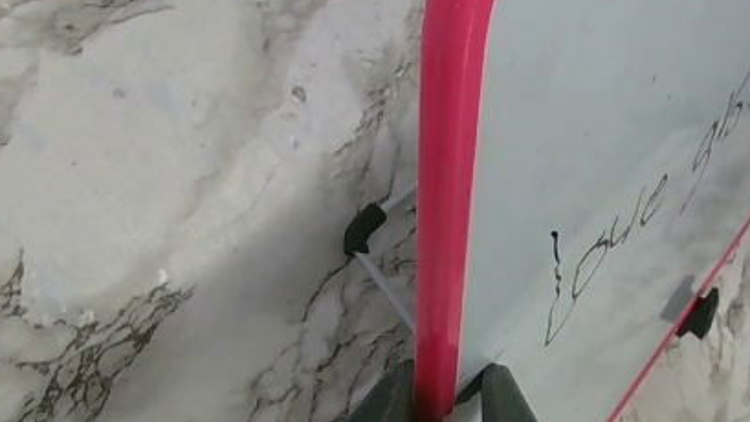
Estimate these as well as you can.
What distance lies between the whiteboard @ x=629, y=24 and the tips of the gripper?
~0.077 m

